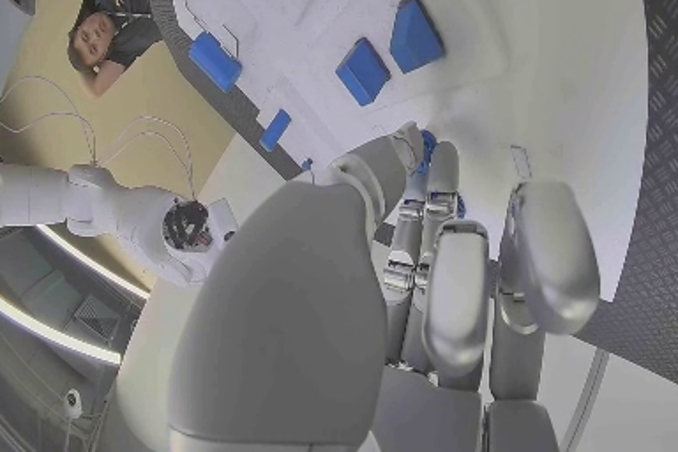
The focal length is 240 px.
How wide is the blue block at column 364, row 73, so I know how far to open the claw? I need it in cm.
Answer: 2.0 cm
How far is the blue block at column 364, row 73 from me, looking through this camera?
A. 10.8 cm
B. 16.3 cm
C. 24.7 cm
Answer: A. 10.8 cm
